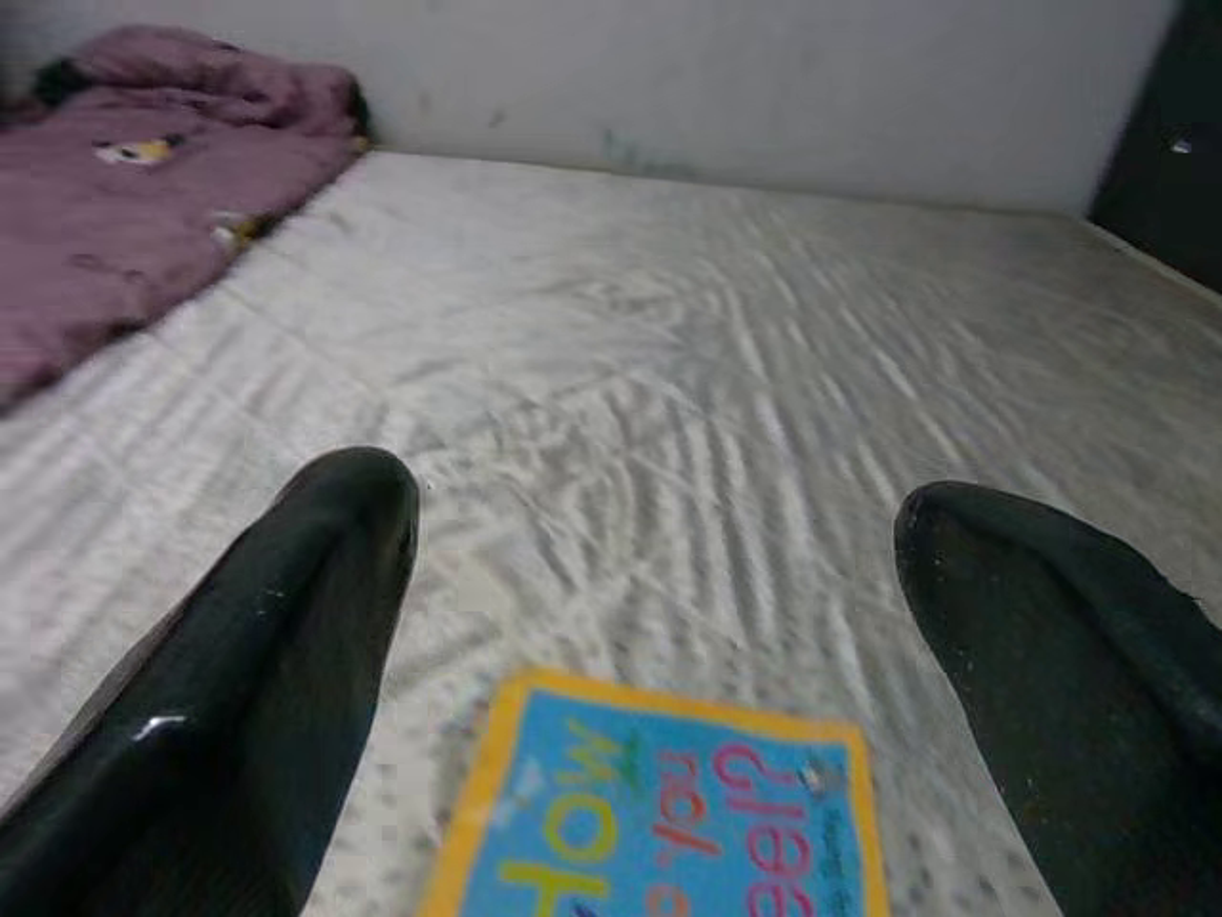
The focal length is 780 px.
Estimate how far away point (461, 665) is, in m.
0.412
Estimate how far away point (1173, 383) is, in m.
0.826
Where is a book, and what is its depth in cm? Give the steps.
Location: (667, 833)
Edge pixels: (461, 793), (871, 793)
Size in the image = 871 - 461 = 410 px
Actual size ≈ 18.8 cm
Distance from the camera = focal length · actual size / size in the image = 780 · 18.8 / 410 = 35.8 cm
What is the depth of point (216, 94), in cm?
114.9
